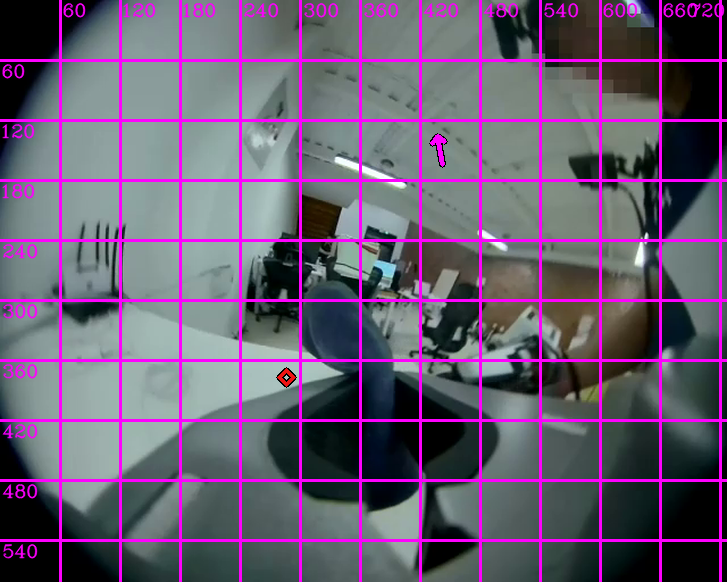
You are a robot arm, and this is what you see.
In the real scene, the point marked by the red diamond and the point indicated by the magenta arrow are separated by 2.52 meters, point to point.
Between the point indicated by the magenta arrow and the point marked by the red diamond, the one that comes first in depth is the point marked by the red diamond.
